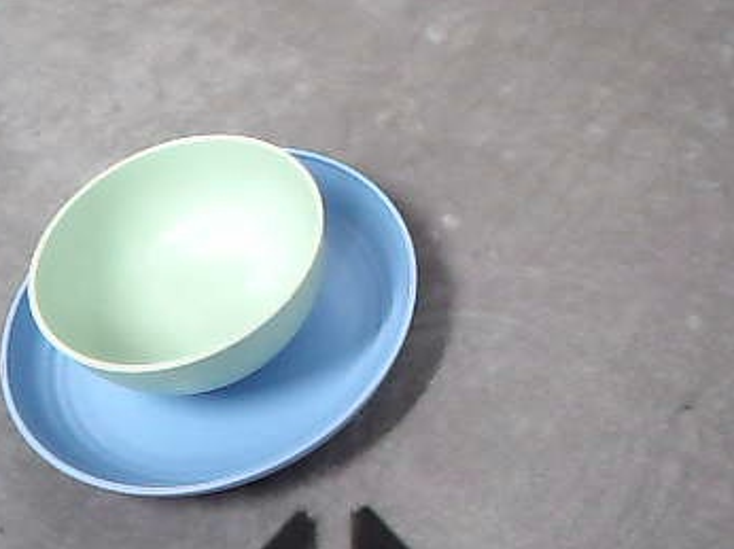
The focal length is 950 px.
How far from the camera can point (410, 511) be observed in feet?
1.24

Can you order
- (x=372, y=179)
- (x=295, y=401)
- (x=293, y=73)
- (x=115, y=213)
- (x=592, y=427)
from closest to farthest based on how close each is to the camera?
(x=592, y=427) < (x=295, y=401) < (x=115, y=213) < (x=372, y=179) < (x=293, y=73)

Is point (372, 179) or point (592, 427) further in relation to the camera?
point (372, 179)

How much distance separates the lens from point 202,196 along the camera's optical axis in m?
0.46

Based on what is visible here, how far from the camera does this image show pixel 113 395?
1.429 ft

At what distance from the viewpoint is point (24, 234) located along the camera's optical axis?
1.727 feet

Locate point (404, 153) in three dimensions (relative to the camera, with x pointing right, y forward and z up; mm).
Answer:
(19, 507, 64)

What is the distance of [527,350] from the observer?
0.41m

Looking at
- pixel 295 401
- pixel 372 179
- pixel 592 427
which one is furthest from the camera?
pixel 372 179

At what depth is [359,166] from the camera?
20.01 inches

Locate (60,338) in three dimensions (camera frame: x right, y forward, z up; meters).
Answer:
(-0.129, 0.398, -0.027)

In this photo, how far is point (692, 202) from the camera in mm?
450

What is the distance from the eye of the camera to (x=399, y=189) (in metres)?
0.49

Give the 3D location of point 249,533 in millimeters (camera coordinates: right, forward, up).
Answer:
(-48, 387, -106)

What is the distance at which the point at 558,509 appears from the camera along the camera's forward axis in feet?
1.21

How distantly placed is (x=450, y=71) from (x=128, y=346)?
0.786ft

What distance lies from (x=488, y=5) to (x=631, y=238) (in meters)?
0.20

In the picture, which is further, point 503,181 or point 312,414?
point 503,181

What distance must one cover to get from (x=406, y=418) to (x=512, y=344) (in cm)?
5.7

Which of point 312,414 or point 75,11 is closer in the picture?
point 312,414

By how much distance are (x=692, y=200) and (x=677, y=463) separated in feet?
0.45

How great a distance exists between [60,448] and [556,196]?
0.26 m
